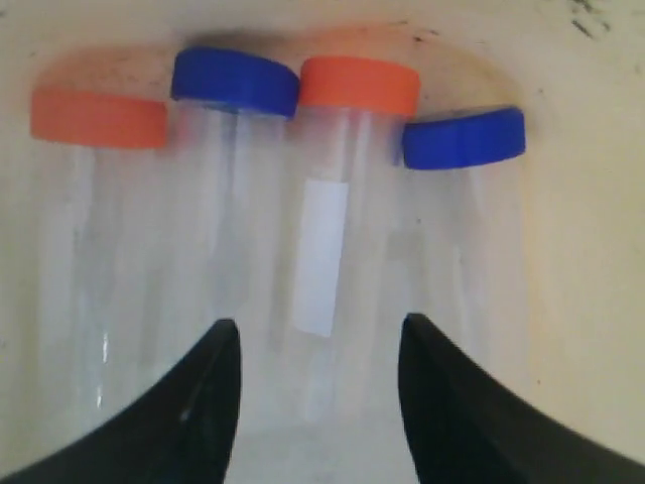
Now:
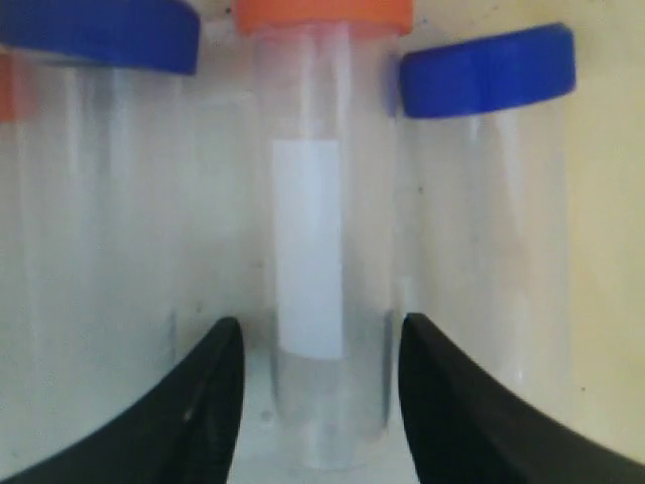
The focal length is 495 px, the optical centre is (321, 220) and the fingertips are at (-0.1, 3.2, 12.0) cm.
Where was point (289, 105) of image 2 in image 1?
[321, 157]
